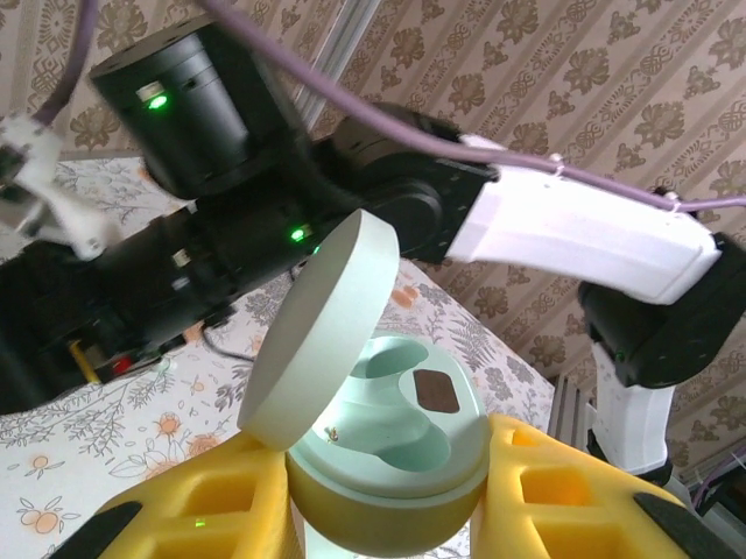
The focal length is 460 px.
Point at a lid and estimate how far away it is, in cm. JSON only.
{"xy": [330, 313], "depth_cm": 6.9}
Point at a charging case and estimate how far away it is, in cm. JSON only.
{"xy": [374, 416], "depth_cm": 8.4}
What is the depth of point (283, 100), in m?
0.199
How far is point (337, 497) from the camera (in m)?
0.069
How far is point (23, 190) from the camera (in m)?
0.212
